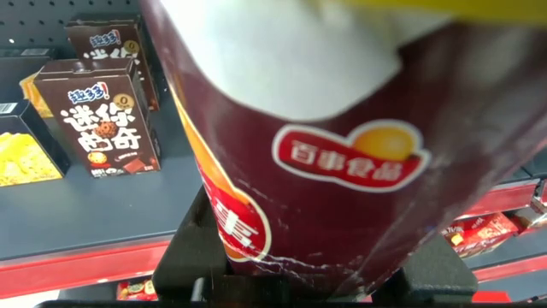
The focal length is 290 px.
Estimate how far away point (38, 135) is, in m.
0.328
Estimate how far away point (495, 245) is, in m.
0.762
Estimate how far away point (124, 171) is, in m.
0.377
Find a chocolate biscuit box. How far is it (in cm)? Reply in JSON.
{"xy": [90, 90], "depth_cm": 29.2}
